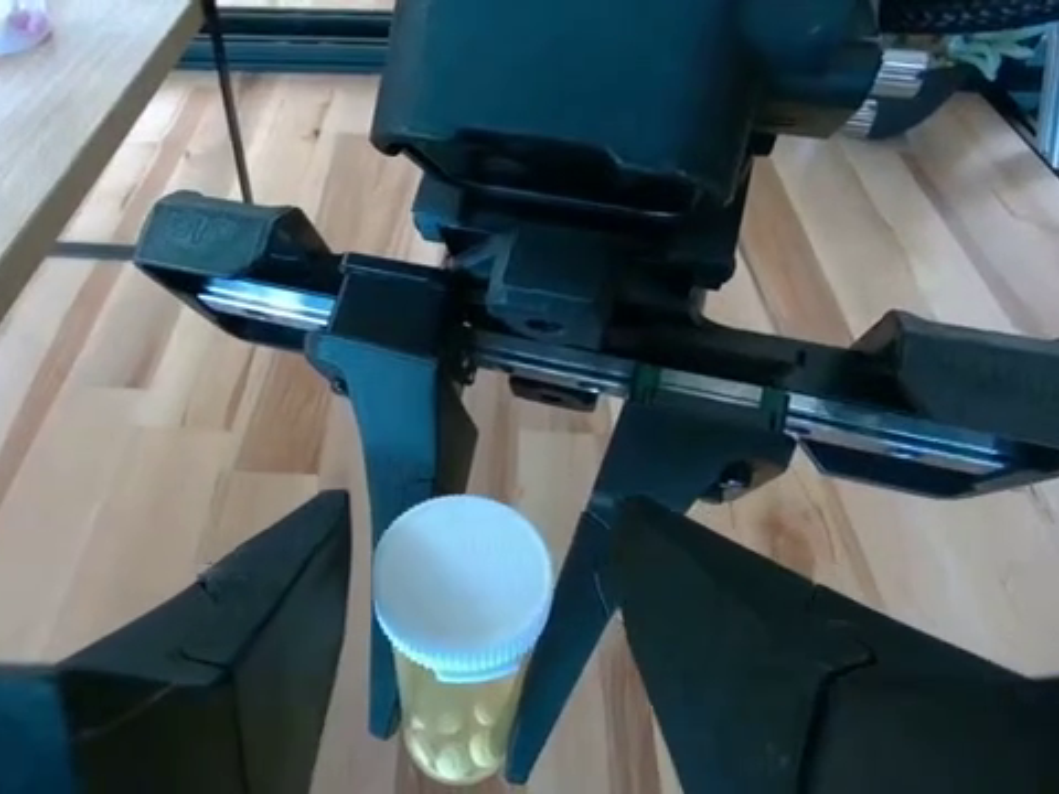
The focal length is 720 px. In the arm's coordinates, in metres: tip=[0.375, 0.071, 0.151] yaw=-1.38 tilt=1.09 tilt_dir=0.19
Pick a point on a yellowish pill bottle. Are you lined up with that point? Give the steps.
Yellowish pill bottle: at (460, 552)
Going straight down, the gripper lands at: (494, 527)
Offset right in the image ≈ -0.006 m
Offset up in the image ≈ -0.009 m
Image right, in the arm's axes = (cos(yaw), sin(yaw)) = (cos(-1.38), sin(-1.38)) = (0.190, -0.982)
Image up, in the arm's axes = (-sin(yaw), cos(yaw)) = (0.982, 0.190)
Move = offset right · image right + offset up · image up = -0.006 · (0.190, -0.982) + (-0.009) · (0.982, 0.190) = (-0.010, 0.004) m
New position = tip + move = (0.375, 0.071) + (-0.010, 0.004) = (0.365, 0.075) m
Length of the move = √((-0.010)² + 0.004²) = 0.011 m
Lined up (within 0.02 m)? 0.011 < 0.02, so yes
